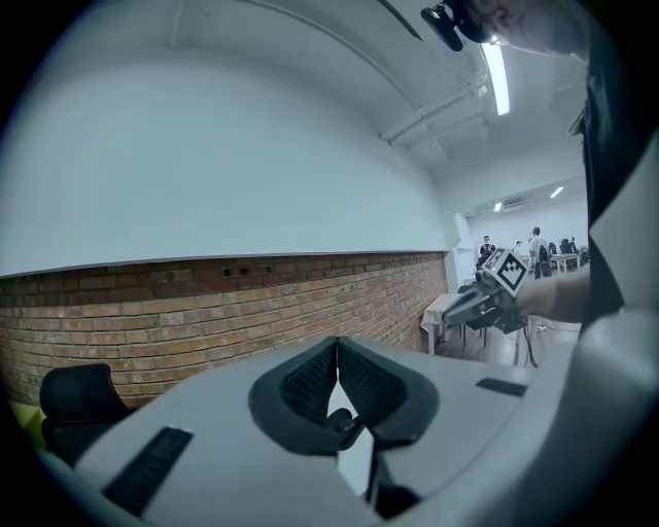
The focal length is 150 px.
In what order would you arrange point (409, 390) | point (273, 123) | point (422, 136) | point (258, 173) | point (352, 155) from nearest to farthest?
point (409, 390)
point (258, 173)
point (273, 123)
point (352, 155)
point (422, 136)

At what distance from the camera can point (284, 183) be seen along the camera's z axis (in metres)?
0.697

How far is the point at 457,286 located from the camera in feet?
8.492

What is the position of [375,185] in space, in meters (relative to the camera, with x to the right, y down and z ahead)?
(0.368, -0.654, 1.216)

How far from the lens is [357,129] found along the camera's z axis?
49.32 inches

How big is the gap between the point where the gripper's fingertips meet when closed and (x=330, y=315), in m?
0.850

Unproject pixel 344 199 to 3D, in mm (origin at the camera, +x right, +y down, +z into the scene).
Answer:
(79, -404, 943)

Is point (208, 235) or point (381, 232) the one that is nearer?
point (208, 235)

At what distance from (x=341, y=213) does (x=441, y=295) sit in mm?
2246

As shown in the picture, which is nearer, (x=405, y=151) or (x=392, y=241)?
(x=392, y=241)

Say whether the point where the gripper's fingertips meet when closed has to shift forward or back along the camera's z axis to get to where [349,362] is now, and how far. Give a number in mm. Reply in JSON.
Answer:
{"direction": "back", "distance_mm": 19}

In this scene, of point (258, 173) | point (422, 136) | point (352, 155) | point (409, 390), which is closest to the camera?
point (409, 390)

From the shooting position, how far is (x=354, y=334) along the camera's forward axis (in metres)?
1.011

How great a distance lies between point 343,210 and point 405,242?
78.2 centimetres

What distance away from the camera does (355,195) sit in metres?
1.022

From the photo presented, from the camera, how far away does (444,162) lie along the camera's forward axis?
8.193 feet

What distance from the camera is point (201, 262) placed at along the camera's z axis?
1.825 ft

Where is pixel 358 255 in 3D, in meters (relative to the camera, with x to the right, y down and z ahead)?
(0.202, -0.051, 1.155)

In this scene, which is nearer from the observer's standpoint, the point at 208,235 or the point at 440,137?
the point at 208,235

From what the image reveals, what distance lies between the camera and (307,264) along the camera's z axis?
88.0cm

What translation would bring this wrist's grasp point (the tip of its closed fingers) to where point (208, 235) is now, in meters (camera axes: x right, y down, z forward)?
(-0.459, -0.154, 0.366)

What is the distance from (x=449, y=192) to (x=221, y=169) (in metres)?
3.701

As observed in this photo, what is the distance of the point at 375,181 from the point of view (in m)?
1.228

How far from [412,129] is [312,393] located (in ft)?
7.981

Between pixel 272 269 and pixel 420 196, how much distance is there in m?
2.233

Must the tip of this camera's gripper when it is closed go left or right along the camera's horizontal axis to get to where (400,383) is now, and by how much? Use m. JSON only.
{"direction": "right", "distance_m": 0.021}

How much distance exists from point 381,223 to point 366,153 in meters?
0.698
